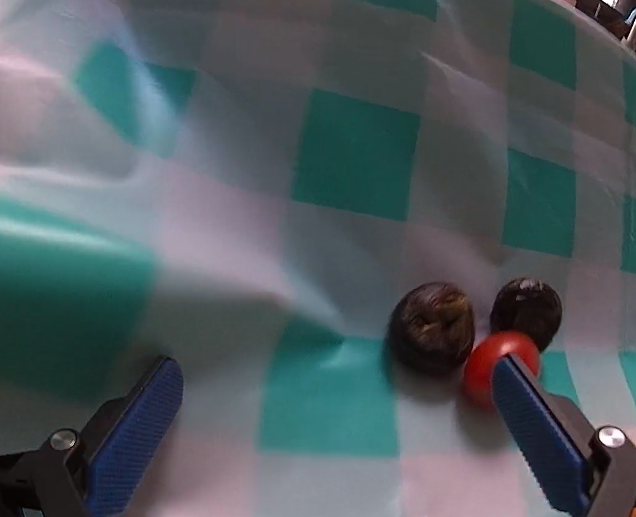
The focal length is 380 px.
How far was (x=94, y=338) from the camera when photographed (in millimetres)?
88

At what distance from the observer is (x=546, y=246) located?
189 millimetres

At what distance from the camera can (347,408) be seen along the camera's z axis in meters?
0.142

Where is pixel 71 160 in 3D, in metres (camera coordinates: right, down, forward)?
(-0.085, -0.033, 0.106)

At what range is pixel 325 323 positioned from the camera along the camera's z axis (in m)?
0.162

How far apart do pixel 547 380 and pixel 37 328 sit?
219 mm

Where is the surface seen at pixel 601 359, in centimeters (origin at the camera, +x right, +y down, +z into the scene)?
(17.7, 6.5, 18.2)

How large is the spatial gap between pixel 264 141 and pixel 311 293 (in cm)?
7.2

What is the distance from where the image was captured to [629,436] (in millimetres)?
145

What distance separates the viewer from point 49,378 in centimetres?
7.9

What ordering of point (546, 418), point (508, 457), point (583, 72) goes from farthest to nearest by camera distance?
point (583, 72) > point (508, 457) > point (546, 418)

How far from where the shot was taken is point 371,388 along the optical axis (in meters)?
0.150

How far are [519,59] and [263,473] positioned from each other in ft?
0.816

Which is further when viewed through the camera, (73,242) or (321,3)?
(321,3)

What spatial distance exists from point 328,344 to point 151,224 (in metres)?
0.087

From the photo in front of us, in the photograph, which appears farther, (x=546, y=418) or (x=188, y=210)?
(x=188, y=210)

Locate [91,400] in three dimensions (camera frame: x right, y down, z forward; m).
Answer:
(-0.066, 0.041, 0.090)

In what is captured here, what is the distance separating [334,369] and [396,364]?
29 mm

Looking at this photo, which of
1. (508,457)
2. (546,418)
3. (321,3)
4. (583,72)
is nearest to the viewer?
(546,418)

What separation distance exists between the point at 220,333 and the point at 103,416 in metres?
0.051

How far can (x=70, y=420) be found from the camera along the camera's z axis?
85 mm

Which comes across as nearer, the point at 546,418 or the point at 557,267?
the point at 546,418

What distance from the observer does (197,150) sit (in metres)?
0.157
